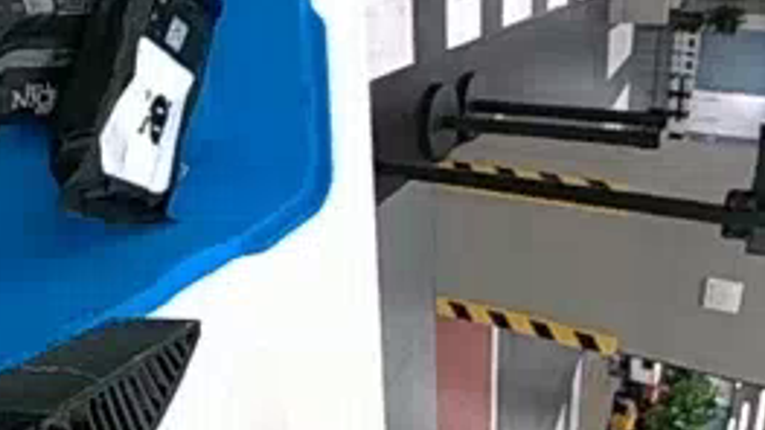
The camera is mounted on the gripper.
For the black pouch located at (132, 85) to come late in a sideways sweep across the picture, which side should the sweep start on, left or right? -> right
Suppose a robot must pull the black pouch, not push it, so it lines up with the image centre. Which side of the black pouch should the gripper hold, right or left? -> right
